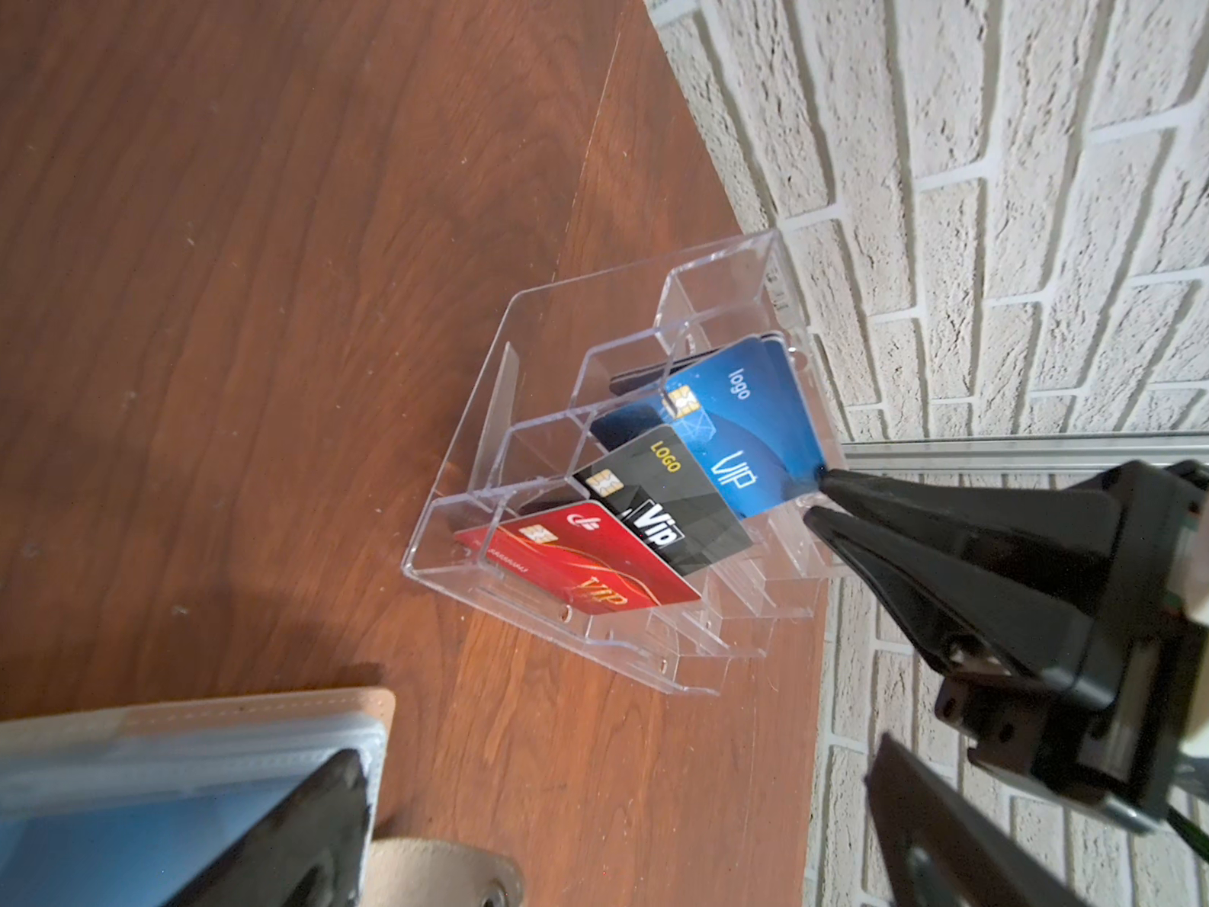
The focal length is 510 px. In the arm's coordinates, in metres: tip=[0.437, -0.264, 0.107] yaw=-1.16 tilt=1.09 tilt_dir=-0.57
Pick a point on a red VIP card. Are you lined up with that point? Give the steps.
Red VIP card: pixel (569, 547)
Where the gripper would land if it went straight down: (350, 675)
Error right in the picture ≈ 0.055 m
Error up in the picture ≈ 0.031 m
Picture right, in the arm's axes = (cos(yaw), sin(yaw)) = (cos(-1.16), sin(-1.16)) = (0.399, -0.917)
Picture up, in the arm's axes = (-sin(yaw), cos(yaw)) = (0.917, 0.399)
Move = error right * picture right + error up * picture up = 0.055 * (0.399, -0.917) + 0.031 * (0.917, 0.399) = (0.050, -0.038) m
New position = tip + move = (0.437, -0.264) + (0.050, -0.038) = (0.487, -0.302) m
Length of the move = sqrt(0.050^2 + (-0.038)^2) = 0.063 m
Lined up (within 0.02 m)? 0.063 >= 0.02, so no
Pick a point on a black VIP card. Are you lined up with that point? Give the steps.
Black VIP card: pixel (651, 484)
Where the gripper would land if it went straight down: (350, 675)
Error right in the picture ≈ 0.060 m
Error up in the picture ≈ 0.050 m
Picture right, in the arm's axes = (cos(yaw), sin(yaw)) = (cos(-1.16), sin(-1.16)) = (0.399, -0.917)
Picture up, in the arm's axes = (-sin(yaw), cos(yaw)) = (0.917, 0.399)
Move = error right * picture right + error up * picture up = 0.060 * (0.399, -0.917) + 0.050 * (0.917, 0.399) = (0.070, -0.035) m
New position = tip + move = (0.437, -0.264) + (0.070, -0.035) = (0.507, -0.299) m
Length of the move = sqrt(0.070^2 + (-0.035)^2) = 0.078 m
Lined up (within 0.02 m)? 0.078 >= 0.02, so no
